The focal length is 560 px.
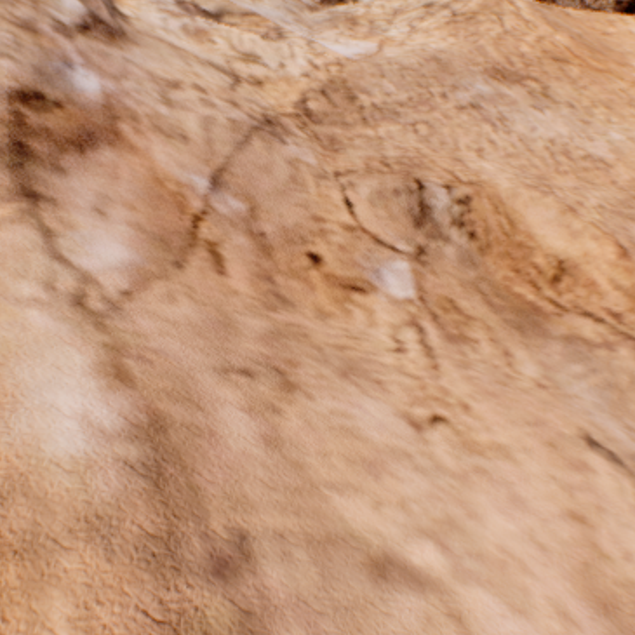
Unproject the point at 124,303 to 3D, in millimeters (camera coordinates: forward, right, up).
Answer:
(3109, -1112, 86)

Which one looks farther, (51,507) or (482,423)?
(482,423)

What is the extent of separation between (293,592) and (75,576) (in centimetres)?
69

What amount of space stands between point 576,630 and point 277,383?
5.52 ft

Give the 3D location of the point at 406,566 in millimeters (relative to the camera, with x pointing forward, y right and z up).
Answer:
(2151, 321, -920)

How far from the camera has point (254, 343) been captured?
3462 millimetres

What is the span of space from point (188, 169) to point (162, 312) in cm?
222

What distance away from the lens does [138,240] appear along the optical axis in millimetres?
3868

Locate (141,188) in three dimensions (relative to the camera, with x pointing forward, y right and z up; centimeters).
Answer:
(432, -141, 104)

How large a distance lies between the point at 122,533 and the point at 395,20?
1233cm

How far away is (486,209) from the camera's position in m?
6.95

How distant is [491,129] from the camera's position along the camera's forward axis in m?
8.44

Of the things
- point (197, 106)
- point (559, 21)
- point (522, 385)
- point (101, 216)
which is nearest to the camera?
point (101, 216)

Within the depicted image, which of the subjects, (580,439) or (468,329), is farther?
(468,329)

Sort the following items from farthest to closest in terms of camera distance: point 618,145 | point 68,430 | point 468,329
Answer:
point 618,145 > point 468,329 > point 68,430

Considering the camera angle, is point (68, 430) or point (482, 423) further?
point (482, 423)

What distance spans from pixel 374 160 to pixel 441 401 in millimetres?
4038

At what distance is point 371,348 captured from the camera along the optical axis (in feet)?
14.3

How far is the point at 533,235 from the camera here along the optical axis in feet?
22.6

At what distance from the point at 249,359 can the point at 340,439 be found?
0.73 meters

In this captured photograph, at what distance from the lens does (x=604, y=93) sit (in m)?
9.53

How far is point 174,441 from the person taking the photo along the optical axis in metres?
2.17

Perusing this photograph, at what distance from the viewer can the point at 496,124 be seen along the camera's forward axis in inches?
338
